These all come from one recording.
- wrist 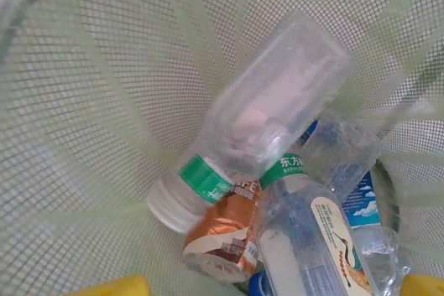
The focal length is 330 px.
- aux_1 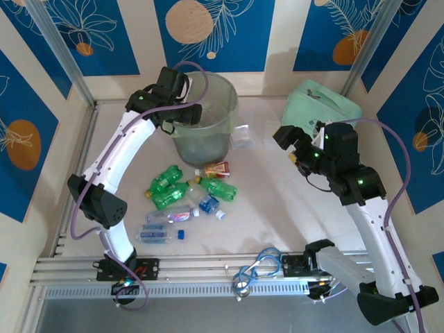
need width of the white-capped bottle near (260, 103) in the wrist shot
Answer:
roughly 5.7 cm
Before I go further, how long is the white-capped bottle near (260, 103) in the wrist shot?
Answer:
roughly 16.9 cm
